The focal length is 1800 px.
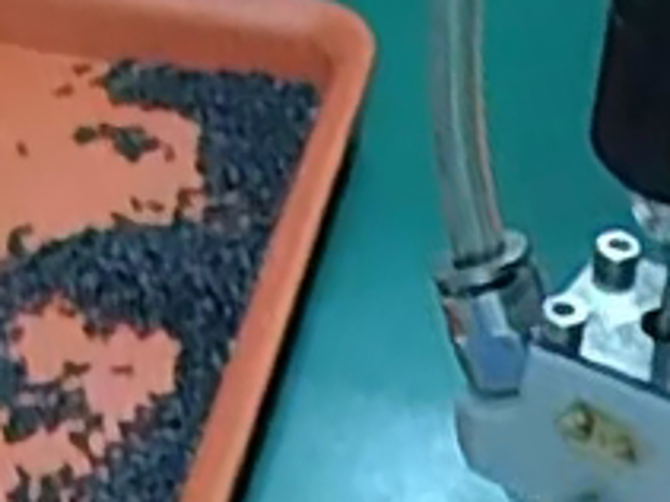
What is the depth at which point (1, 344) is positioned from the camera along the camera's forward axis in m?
0.354

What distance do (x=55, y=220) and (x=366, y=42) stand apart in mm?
80

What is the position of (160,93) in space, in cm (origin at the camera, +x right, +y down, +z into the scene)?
(-4.0, -3.6, 41.3)

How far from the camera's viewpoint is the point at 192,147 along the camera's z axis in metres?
0.400

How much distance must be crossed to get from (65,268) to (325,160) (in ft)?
0.193

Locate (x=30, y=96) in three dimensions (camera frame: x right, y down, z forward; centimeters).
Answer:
(-7.0, -3.5, 41.4)

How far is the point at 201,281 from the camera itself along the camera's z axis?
362 mm

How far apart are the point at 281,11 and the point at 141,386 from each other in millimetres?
104

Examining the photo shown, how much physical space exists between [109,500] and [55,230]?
76mm

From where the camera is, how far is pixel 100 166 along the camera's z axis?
1.297ft

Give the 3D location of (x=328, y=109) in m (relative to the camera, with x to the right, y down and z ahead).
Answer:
(-0.001, -0.030, 0.390)

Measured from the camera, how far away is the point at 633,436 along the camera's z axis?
195 millimetres

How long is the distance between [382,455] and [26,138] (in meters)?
0.117

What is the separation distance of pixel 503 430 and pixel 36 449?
0.152 metres

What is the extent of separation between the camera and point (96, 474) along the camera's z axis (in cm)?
33.1

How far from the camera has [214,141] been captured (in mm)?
401

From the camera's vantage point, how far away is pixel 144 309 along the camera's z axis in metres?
0.361

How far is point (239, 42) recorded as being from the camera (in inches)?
16.28

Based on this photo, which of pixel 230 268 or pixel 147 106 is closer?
pixel 230 268
